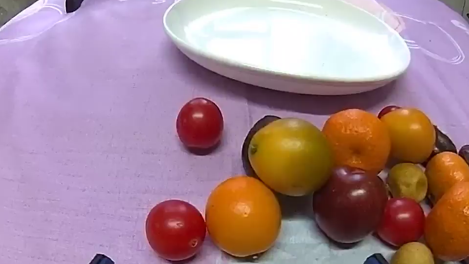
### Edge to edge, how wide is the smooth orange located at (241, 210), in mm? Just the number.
36

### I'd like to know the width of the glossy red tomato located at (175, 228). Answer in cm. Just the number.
3

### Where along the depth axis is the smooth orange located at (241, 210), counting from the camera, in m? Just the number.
0.14

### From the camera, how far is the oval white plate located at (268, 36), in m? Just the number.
0.30

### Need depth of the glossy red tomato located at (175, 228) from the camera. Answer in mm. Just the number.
134

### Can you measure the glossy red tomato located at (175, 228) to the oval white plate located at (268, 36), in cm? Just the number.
25

